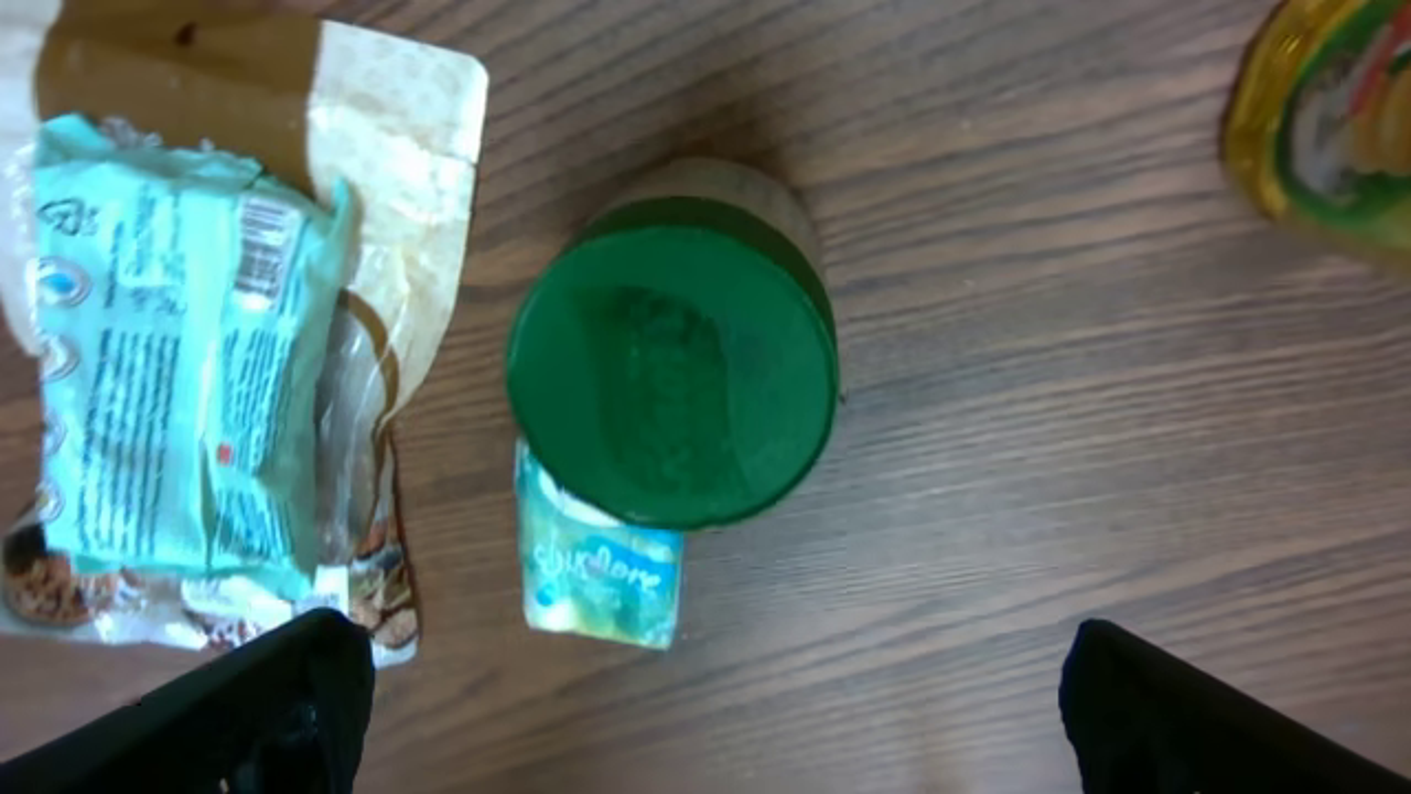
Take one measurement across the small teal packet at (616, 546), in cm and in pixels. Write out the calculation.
True size: about 5.4 cm
Opposite edges: (518, 539), (681, 551)
Apparent size = sqrt((681 - 518)^2 + (551 - 539)^2) = 163 px
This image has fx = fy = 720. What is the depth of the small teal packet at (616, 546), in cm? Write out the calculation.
Distance = focal length * true size / apparent size = 720 * 5.4 / 163 = 23.9 cm
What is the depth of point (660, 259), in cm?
12.7
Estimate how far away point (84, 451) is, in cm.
18.4
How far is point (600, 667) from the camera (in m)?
0.291
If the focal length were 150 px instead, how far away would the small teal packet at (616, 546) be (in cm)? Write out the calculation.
Distance = focal length * true size / apparent size = 150 * 5.4 / 163 = 5.0 cm
